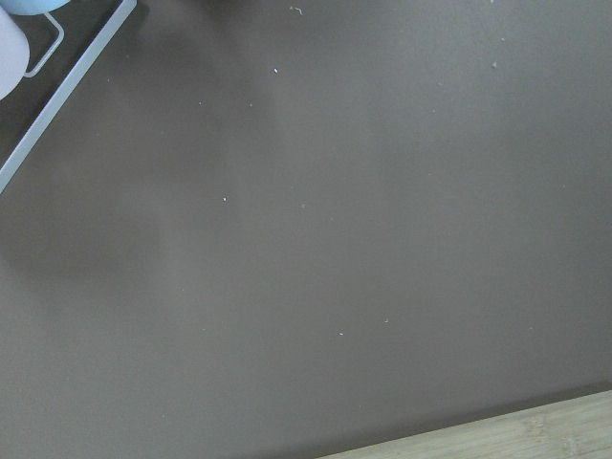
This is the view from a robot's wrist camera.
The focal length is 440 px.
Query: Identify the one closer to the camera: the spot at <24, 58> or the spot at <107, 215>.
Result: spot at <24, 58>
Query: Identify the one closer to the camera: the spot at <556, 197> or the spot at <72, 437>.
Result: spot at <72, 437>
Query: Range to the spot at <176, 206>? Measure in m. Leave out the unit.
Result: 0.332
